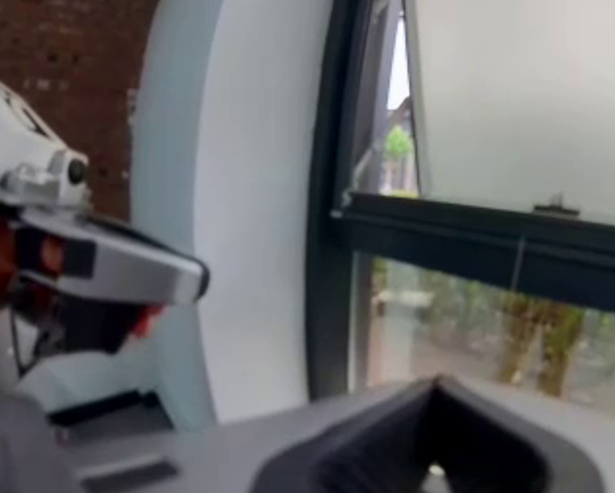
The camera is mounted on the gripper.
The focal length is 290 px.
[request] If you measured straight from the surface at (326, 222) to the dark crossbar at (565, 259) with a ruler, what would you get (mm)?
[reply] 492 millimetres
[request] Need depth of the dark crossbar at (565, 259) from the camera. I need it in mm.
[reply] 293 millimetres
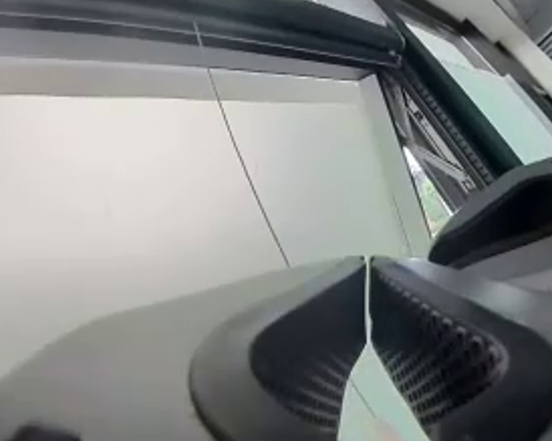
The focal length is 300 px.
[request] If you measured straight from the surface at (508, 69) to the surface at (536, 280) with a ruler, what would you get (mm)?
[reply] 2210 millimetres
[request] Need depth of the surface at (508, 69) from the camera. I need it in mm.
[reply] 1461 millimetres
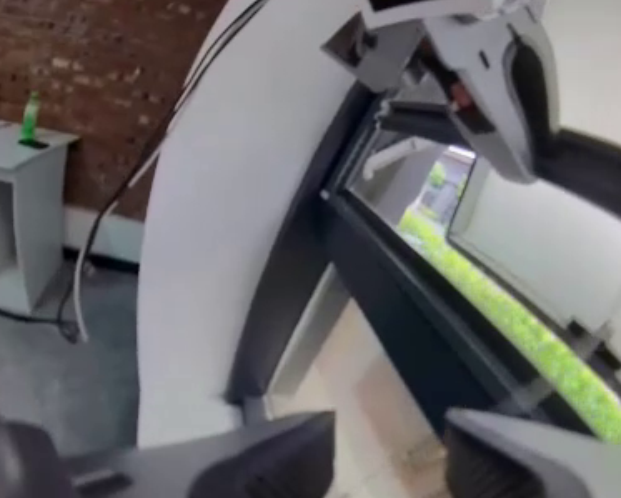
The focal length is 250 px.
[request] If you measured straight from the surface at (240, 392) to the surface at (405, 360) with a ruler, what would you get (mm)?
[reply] 686 millimetres
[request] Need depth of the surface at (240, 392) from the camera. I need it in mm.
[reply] 718 millimetres
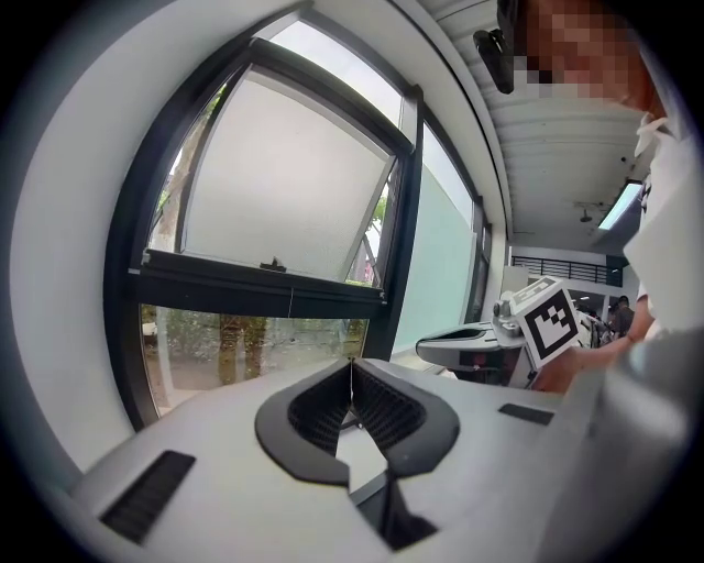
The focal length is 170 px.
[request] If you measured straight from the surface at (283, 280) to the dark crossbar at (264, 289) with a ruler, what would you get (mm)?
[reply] 56 millimetres
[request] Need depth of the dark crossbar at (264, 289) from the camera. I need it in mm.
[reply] 403 millimetres
